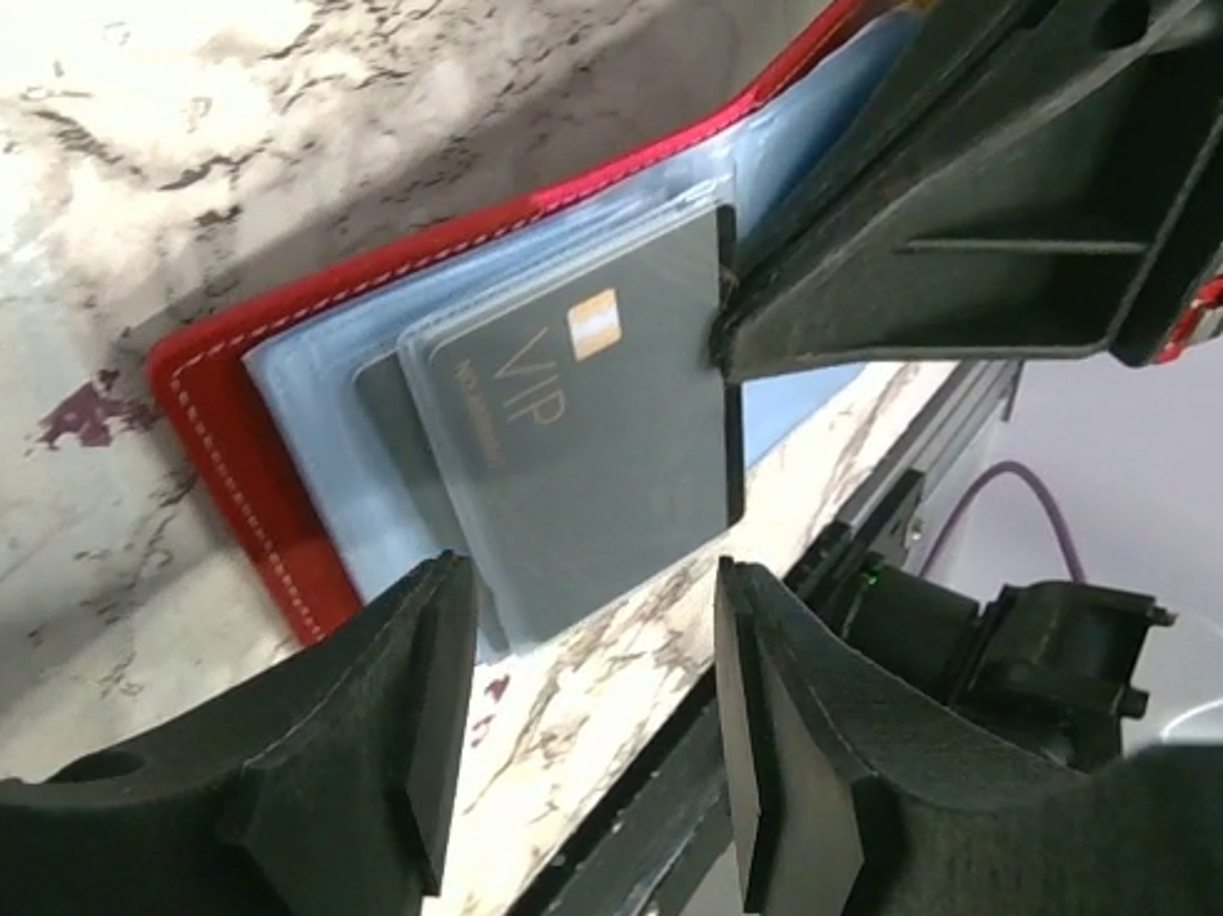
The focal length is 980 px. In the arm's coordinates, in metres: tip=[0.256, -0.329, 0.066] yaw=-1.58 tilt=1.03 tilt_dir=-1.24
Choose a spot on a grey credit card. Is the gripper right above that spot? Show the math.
Grey credit card: at (582, 415)
Where the gripper would land: (454, 524)
Offset right in the image ≈ 0.021 m
Offset up in the image ≈ 0.013 m
Image right, in the arm's axes = (cos(yaw), sin(yaw)) = (cos(-1.58), sin(-1.58)) = (-0.009, -1.000)
Image up, in the arm's axes = (-sin(yaw), cos(yaw)) = (1.000, -0.009)
Move = offset right · image right + offset up · image up = 0.021 · (-0.009, -1.000) + 0.013 · (1.000, -0.009) = (0.013, -0.021) m
New position = tip + move = (0.256, -0.329) + (0.013, -0.021) = (0.269, -0.350) m
Distance to move = √(0.013² + (-0.021)²) = 0.025 m
Lined up (within 0.02 m)? 0.025 ≥ 0.02, so no
